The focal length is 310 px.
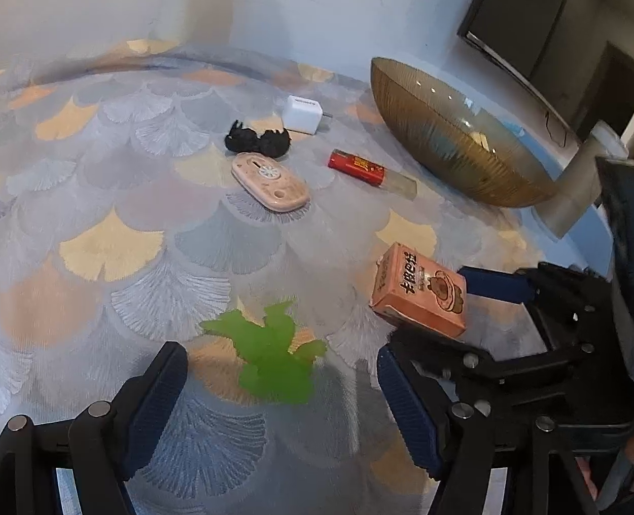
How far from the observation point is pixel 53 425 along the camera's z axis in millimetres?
53

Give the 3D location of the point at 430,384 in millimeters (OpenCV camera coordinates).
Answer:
(36, 39, 87)

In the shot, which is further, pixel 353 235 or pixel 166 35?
pixel 166 35

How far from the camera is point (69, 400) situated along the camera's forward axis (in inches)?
3.18

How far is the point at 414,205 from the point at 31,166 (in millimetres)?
293

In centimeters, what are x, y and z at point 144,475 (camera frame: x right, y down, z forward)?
(-5.9, 7.8, 7.8)

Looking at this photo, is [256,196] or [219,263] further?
[256,196]

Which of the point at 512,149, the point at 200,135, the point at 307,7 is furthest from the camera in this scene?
the point at 512,149

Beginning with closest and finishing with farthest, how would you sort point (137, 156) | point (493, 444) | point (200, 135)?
point (493, 444) < point (137, 156) < point (200, 135)

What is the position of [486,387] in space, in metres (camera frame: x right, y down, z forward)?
(0.069, 0.050, 0.104)

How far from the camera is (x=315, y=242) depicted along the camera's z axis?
0.596 ft

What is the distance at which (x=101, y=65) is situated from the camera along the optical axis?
0.20m

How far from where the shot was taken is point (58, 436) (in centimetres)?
5.0

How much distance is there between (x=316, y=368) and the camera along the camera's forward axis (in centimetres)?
13.3

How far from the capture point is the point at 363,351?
0.481ft

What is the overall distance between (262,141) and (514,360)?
197mm

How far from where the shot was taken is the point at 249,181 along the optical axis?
0.18 meters

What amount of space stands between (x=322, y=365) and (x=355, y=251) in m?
0.08

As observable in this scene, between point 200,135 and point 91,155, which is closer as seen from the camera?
point 91,155

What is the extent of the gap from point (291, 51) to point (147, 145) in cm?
28.2

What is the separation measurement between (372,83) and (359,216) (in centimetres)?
17.9

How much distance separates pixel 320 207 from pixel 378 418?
0.13 m

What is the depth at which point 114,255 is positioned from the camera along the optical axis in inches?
5.01
